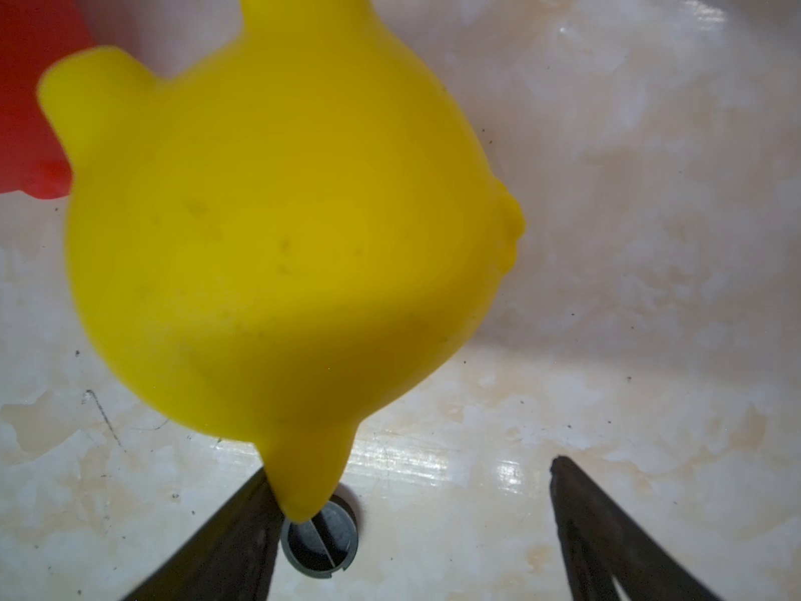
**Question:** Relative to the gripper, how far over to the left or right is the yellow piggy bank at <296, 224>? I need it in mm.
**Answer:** Estimate: 22 mm to the left.

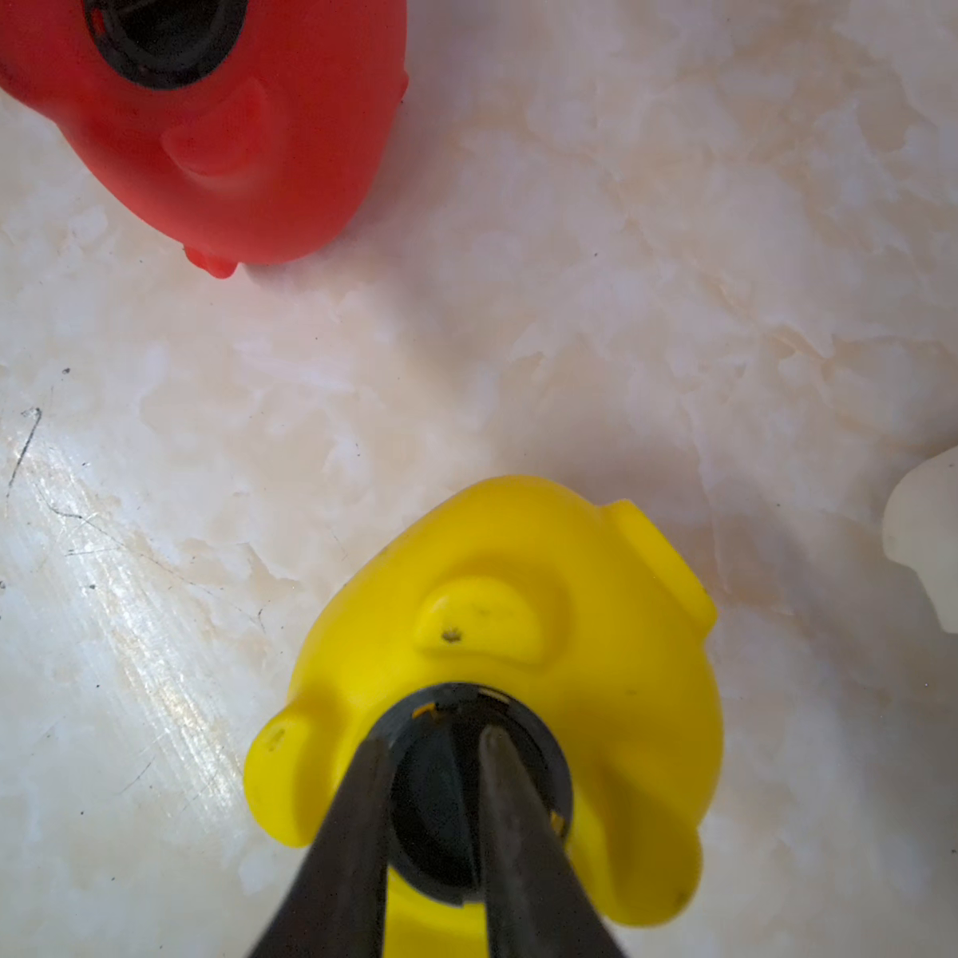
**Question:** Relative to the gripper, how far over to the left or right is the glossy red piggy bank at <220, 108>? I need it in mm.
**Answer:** Estimate: 53 mm to the left.

